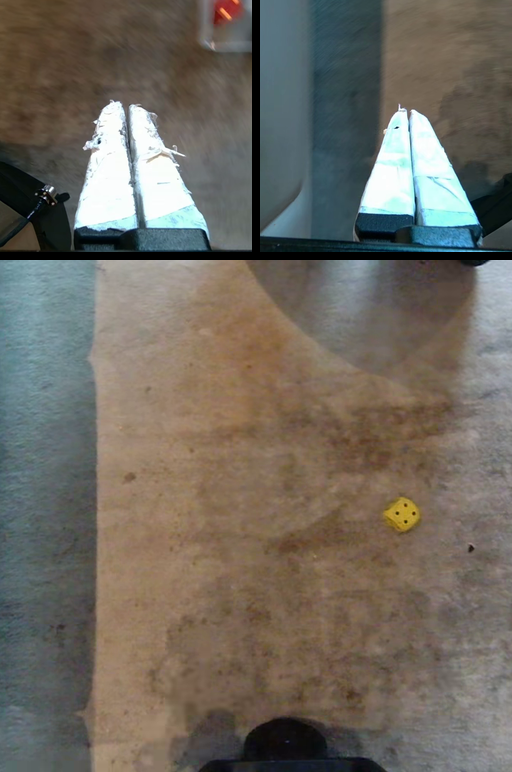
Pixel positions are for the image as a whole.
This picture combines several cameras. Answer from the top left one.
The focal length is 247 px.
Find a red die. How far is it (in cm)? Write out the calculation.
Pixel: (226, 7)
Opposite edges: (213, 13), (240, 0)
Apparent span = √((240 − 213)² + (13 − 0)²) = 30 px
True span ≈ 5.3 cm
Distance from the camera = focal length × true span ÷ apparent span = 247 × 5.3 ÷ 30 = 43.6 cm
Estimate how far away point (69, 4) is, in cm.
51.0
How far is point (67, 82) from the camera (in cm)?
54.5
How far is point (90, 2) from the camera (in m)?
0.508
